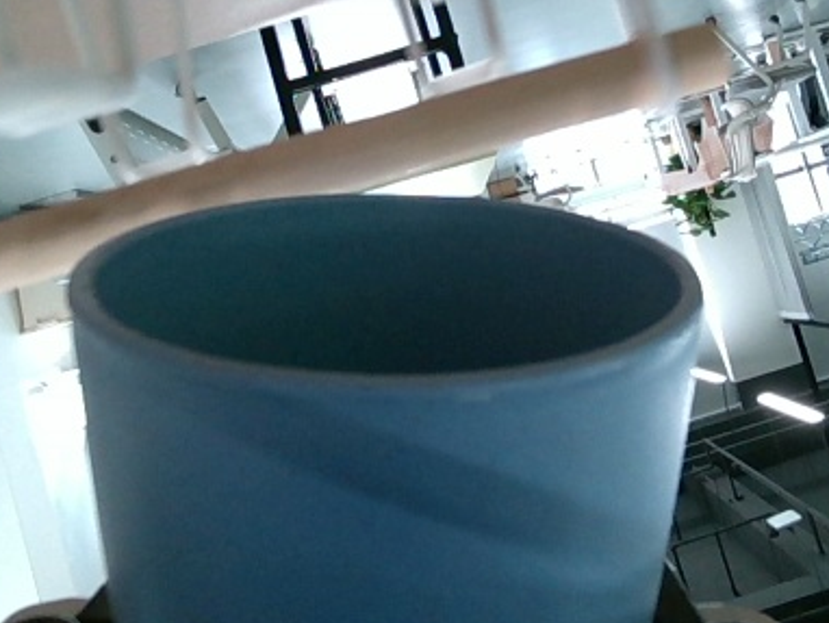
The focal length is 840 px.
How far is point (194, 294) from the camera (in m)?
0.118
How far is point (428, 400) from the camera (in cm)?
7.0
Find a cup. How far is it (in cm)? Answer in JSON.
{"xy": [383, 443], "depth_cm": 7.0}
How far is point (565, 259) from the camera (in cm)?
12.6
